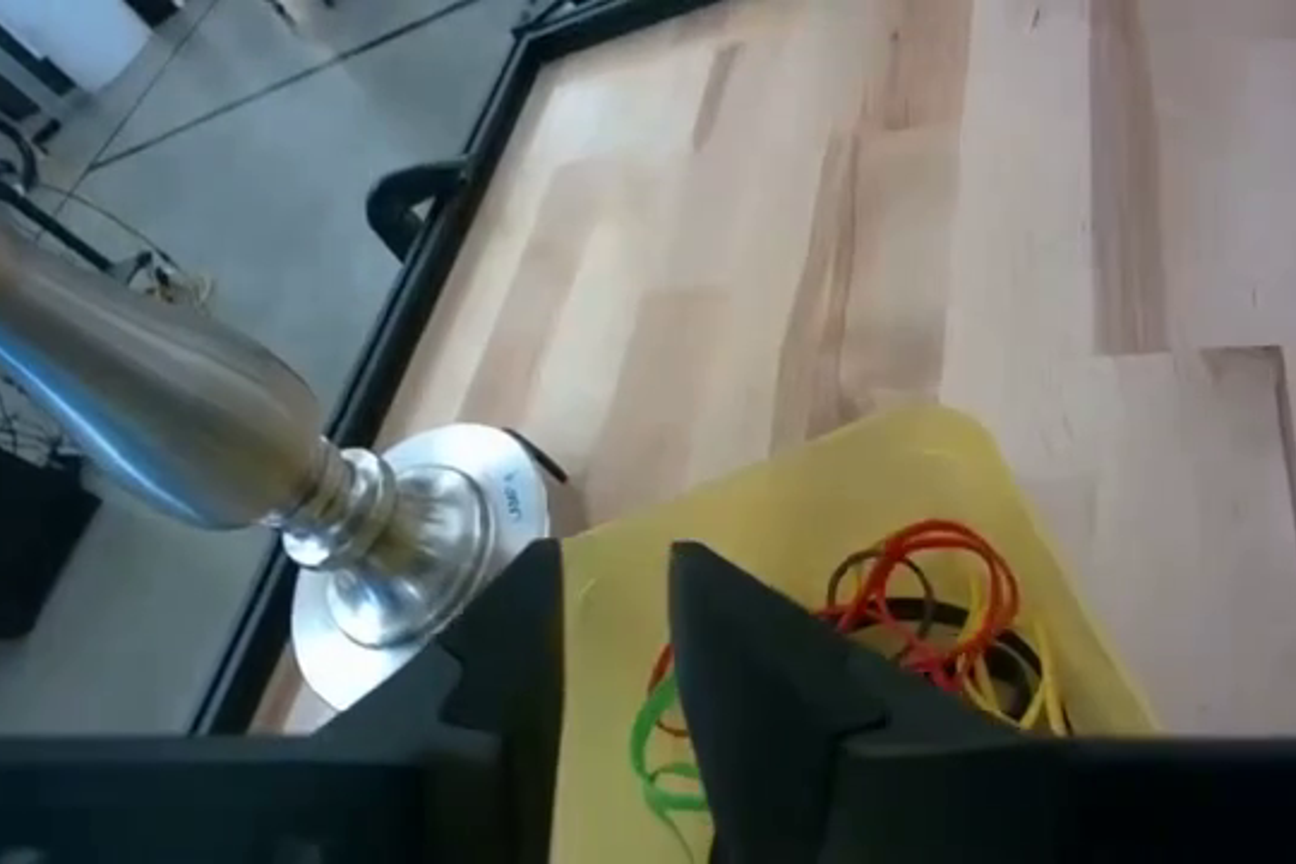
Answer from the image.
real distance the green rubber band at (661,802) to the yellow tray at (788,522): 0.088 metres
